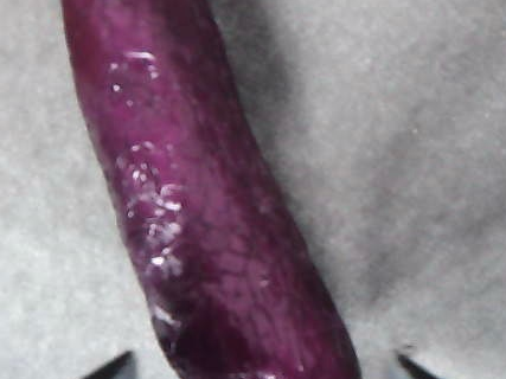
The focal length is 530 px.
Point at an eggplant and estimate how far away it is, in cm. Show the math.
Pixel: (249, 327)
Opposite edges: (128, 248), (276, 185)
Apparent span = √((276 − 128)² + (248 − 185)²) = 161 px
Actual span ≈ 3.9 cm
Depth = focal length × actual span / apparent span = 530 × 3.9 / 161 = 12.8 cm
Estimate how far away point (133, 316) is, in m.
0.168
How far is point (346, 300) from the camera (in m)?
0.152
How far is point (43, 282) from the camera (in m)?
0.171
